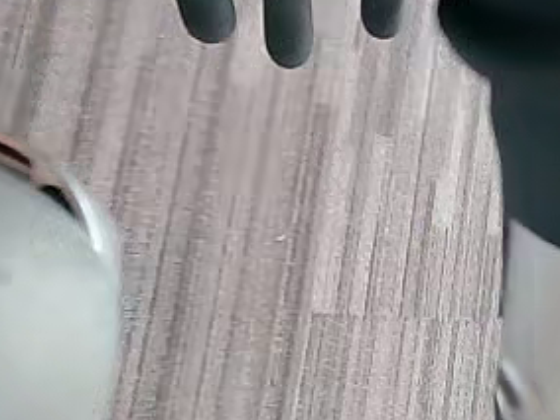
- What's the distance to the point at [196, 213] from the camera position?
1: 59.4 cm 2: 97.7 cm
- 1
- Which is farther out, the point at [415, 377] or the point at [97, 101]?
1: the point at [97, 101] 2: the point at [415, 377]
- 2
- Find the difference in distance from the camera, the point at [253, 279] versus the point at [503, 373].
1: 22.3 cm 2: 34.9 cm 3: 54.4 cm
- 3
